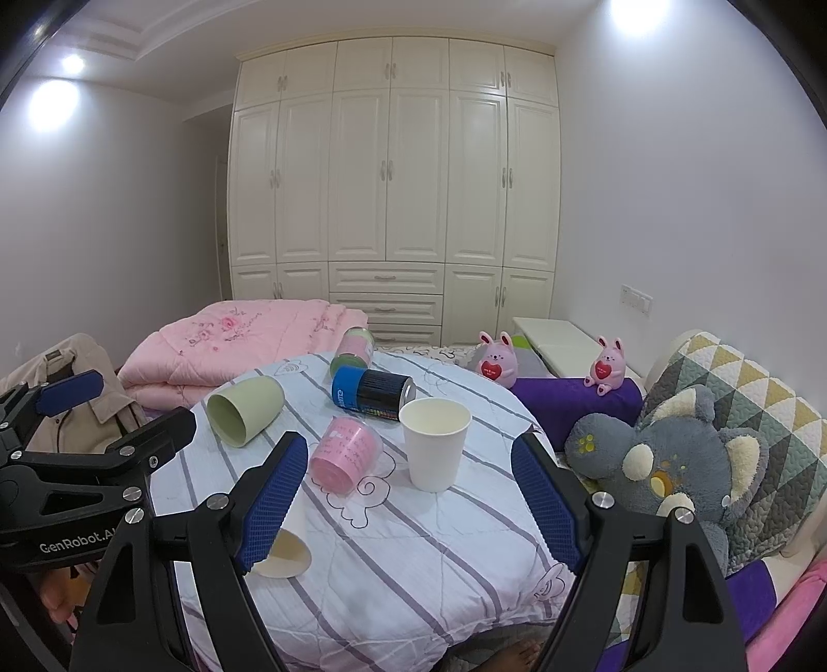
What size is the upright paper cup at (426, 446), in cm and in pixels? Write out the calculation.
Real size ≈ 10.1 cm
Opposite edges: (416, 487), (440, 398)
Size in the image = √((440 - 416)² + (487 - 398)²) = 92 px
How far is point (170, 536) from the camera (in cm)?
6.0
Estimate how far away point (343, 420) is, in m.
0.34
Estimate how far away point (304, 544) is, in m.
0.20
